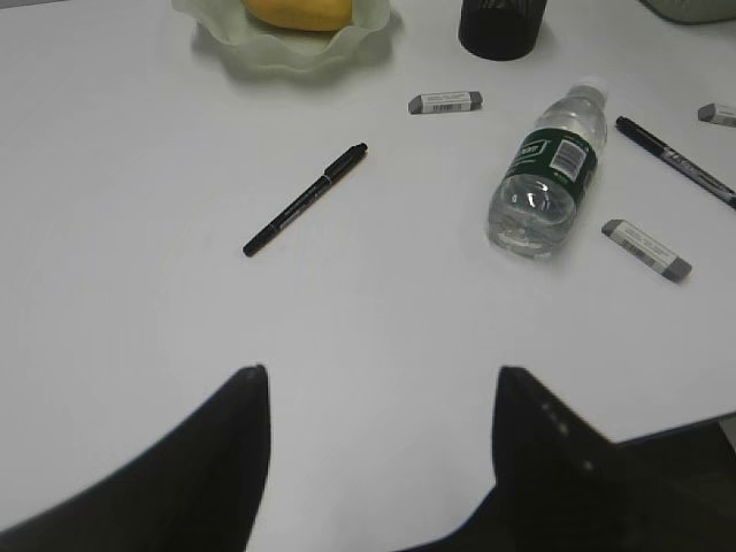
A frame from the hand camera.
Q: If the yellow mango and the eraser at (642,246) were swept rightward together in the camera's view, which of the eraser or the yellow mango would be at the back, liable to be bumped from behind?
A: the yellow mango
Q: After turning the printed photo 360 degrees, which side of the bottle at (535,204) is the yellow mango on, left or right?
A: left
Q: To slide the eraser to the nearest side edge of the photo, which way should it move, left or right?
A: right
